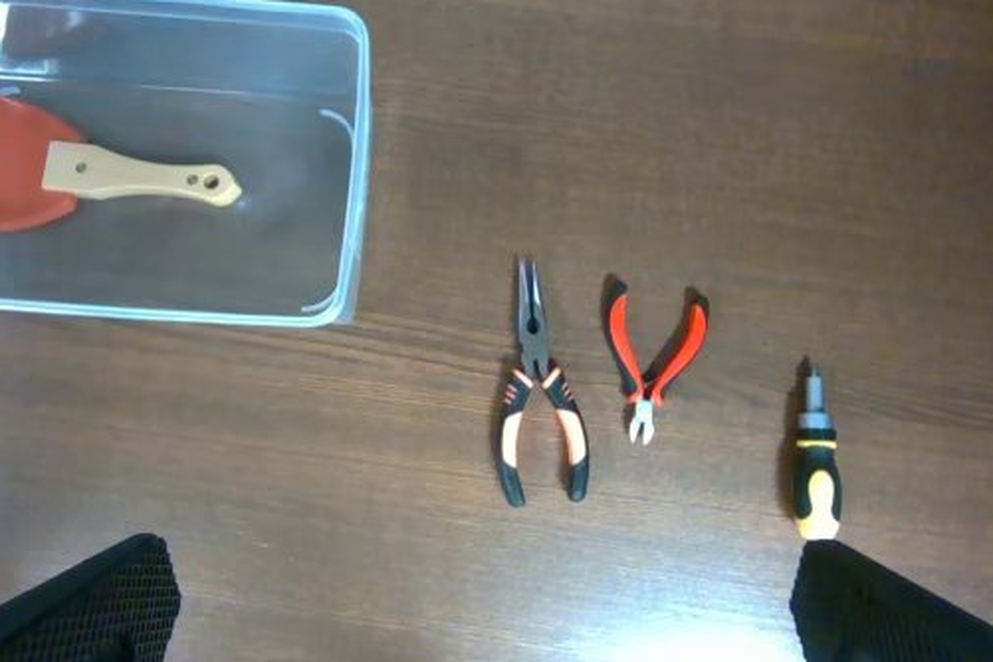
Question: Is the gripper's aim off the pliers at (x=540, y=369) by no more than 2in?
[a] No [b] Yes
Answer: a

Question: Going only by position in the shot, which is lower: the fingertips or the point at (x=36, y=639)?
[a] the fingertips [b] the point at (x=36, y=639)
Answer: b

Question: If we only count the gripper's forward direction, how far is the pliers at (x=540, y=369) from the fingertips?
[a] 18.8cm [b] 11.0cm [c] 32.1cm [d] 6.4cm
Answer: c

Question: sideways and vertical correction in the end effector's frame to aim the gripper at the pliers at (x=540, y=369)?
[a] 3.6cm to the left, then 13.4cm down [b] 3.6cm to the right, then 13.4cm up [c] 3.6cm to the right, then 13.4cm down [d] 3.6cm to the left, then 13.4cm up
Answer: c

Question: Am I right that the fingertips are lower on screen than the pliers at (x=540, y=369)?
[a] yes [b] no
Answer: a

